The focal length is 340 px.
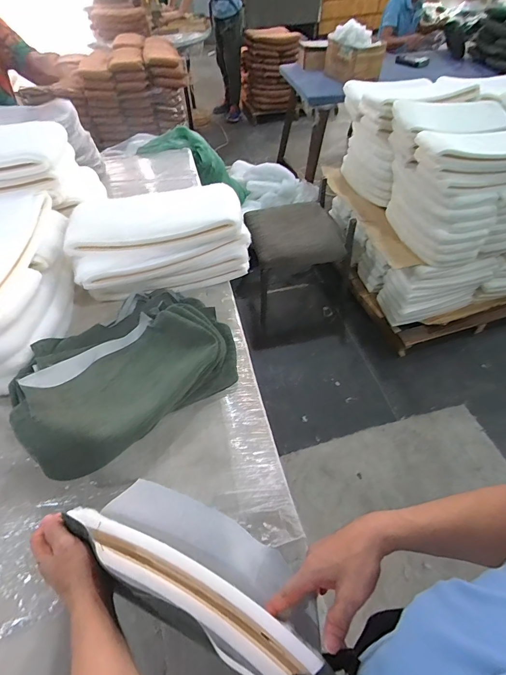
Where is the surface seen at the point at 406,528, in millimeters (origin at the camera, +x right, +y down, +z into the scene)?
(186, 231, 416)

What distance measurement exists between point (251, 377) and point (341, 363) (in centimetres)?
97.7

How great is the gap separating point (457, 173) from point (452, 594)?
1390 mm

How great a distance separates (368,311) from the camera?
1.840 m

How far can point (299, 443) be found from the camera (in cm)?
152.8

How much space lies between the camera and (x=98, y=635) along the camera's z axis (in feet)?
1.264

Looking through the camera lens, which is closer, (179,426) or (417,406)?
(179,426)

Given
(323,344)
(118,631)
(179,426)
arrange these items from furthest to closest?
(323,344), (179,426), (118,631)

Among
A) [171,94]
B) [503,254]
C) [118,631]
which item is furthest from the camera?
[171,94]

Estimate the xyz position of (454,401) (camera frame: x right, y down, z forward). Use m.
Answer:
(0.949, 0.303, 1.618)

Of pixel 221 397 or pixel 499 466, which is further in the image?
pixel 499 466

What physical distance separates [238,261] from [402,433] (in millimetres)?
1013

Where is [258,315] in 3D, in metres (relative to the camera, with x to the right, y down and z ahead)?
(0.030, -0.134, 2.050)

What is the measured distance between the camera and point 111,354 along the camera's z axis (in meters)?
0.846

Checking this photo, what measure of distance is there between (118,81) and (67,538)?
2641mm

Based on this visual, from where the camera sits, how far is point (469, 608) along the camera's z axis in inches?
9.98

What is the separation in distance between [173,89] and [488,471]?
283.8 cm

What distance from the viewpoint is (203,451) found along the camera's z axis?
2.449ft

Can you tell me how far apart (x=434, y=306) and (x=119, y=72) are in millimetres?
2334

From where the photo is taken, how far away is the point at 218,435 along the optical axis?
76.9 centimetres

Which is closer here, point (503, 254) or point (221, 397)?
point (221, 397)

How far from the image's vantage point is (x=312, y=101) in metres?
2.207

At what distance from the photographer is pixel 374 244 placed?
1627 millimetres
